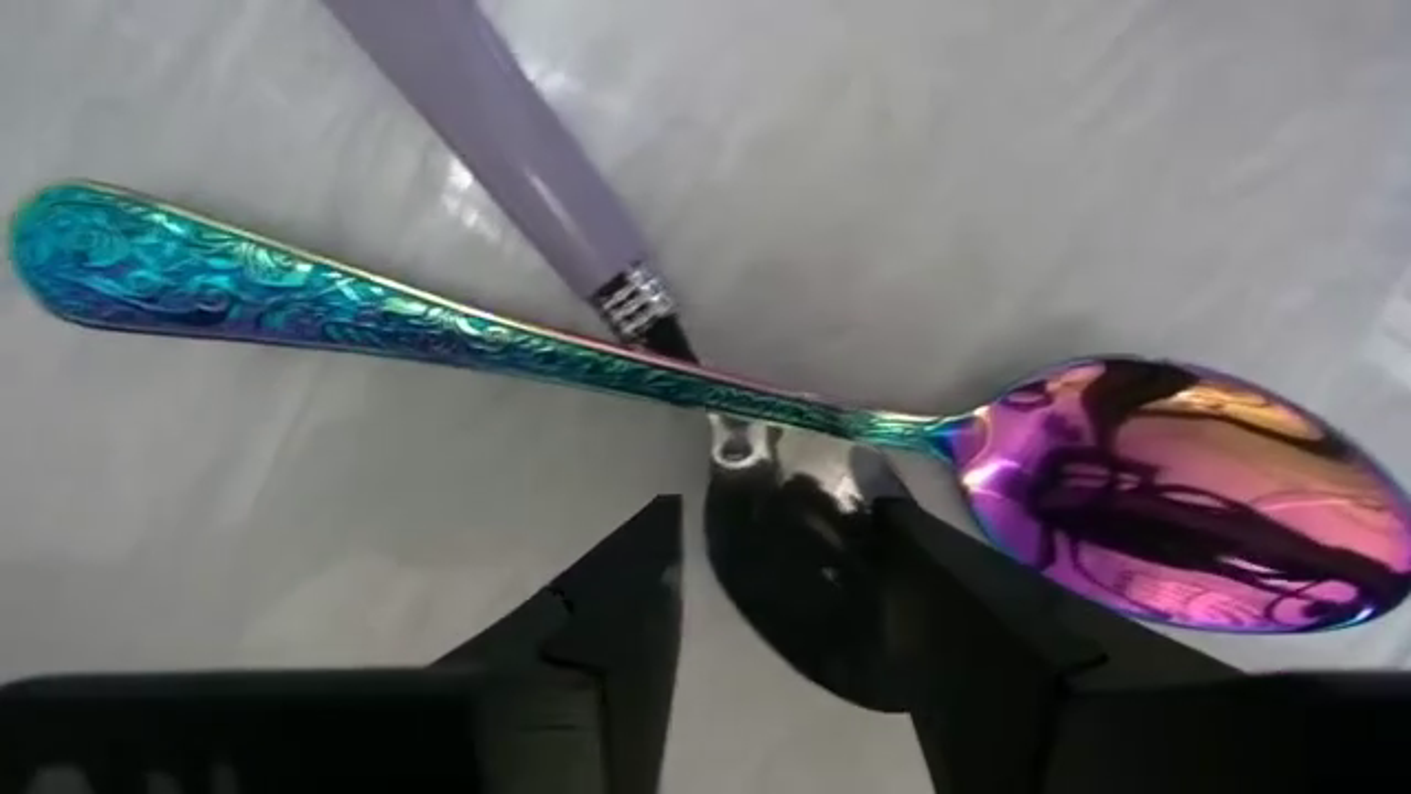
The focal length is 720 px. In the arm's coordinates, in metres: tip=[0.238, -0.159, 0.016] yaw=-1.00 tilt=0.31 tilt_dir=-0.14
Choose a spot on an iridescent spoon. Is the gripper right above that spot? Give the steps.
Iridescent spoon: at (660, 378)
Going straight down, the gripper lands at: (778, 528)
Offset right in the image ≈ -0.016 m
Offset up in the image ≈ 0.022 m
Image right, in the arm's axes = (cos(yaw), sin(yaw)) = (cos(-1.00), sin(-1.00)) = (0.540, -0.841)
Image up, in the arm's axes = (-sin(yaw), cos(yaw)) = (0.841, 0.540)
Move = offset right · image right + offset up · image up = -0.016 · (0.540, -0.841) + 0.022 · (0.841, 0.540) = (0.010, 0.025) m
Target = tip + move = (0.238, -0.159) + (0.010, 0.025) = (0.248, -0.134) m
Length of the move = √(0.010² + 0.025²) = 0.027 m
Lined up (within 0.02 m)? 0.027 ≥ 0.02, so no
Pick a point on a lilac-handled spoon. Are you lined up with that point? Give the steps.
Lilac-handled spoon: at (497, 144)
Going straight down, the gripper lands at: (778, 528)
Offset right in the image ≈ -0.040 m
Offset up in the image ≈ 0.056 m
Image right, in the arm's axes = (cos(yaw), sin(yaw)) = (cos(-1.00), sin(-1.00)) = (0.540, -0.841)
Image up, in the arm's axes = (-sin(yaw), cos(yaw)) = (0.841, 0.540)
Move = offset right · image right + offset up · image up = -0.040 · (0.540, -0.841) + 0.056 · (0.841, 0.540) = (0.025, 0.064) m
Target = tip + move = (0.238, -0.159) + (0.025, 0.064) = (0.263, -0.095) m
Length of the move = √(0.025² + 0.064²) = 0.069 m
Lined up (within 0.02 m)? 0.069 ≥ 0.02, so no
